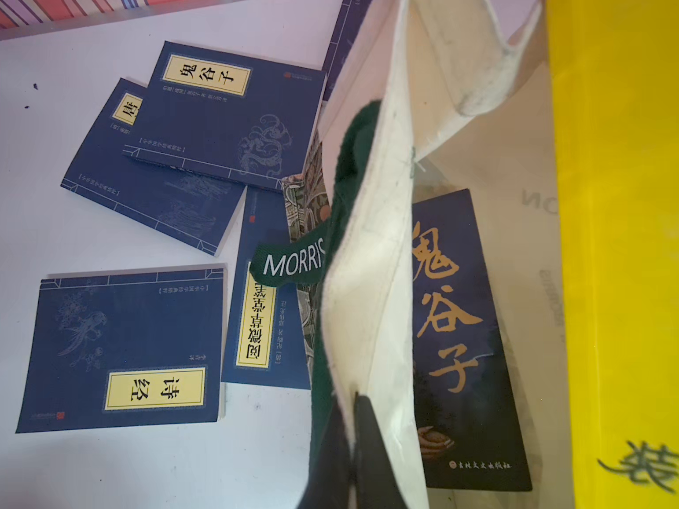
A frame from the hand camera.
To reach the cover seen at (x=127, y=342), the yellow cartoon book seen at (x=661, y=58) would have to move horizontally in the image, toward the left.
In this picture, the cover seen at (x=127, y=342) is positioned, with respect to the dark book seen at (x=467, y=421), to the left.
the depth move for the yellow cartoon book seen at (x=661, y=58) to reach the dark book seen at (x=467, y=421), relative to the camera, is farther
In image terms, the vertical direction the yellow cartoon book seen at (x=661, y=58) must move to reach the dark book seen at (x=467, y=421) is down.
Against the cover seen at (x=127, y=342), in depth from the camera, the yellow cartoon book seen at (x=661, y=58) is closer.
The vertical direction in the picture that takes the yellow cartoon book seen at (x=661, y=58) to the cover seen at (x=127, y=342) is down.
